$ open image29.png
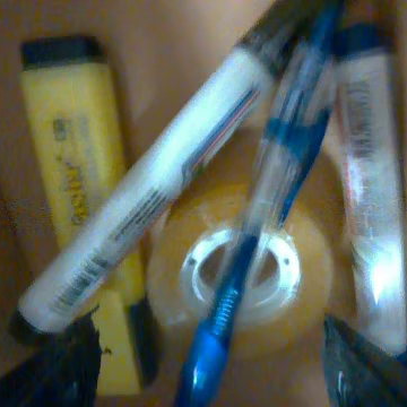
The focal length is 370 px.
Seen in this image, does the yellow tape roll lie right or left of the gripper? right
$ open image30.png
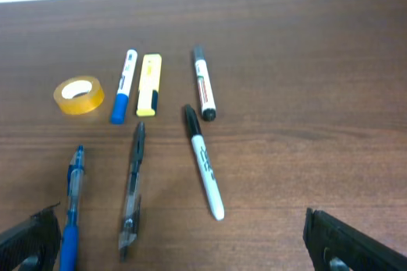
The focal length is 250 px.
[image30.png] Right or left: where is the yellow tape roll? left
